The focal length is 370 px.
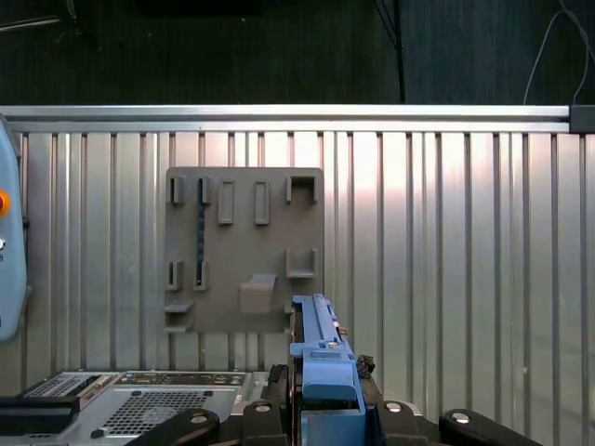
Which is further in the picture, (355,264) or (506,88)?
(506,88)

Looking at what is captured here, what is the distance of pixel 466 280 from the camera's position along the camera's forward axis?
0.492 meters

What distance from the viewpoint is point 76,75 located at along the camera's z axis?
1.303 m

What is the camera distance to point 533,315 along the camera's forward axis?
1.615ft

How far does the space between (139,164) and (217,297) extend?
0.205 m

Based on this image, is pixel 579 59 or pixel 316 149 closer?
pixel 316 149

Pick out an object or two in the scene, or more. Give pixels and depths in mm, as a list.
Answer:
- disk (322, 339): 167 mm

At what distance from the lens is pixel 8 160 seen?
44.5 centimetres

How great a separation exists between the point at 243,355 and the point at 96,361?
0.197 m

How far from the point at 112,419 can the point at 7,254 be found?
0.828 feet

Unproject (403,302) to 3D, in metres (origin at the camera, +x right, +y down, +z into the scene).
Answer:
(0.141, 0.101, 0.491)

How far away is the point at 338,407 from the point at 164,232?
415 millimetres

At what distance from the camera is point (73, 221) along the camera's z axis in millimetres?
487

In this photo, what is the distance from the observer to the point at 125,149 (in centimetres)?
48.9

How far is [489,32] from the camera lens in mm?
1343

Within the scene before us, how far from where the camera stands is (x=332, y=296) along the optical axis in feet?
1.606

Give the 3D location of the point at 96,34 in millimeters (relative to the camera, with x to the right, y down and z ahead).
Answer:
(-724, -692, 1306)
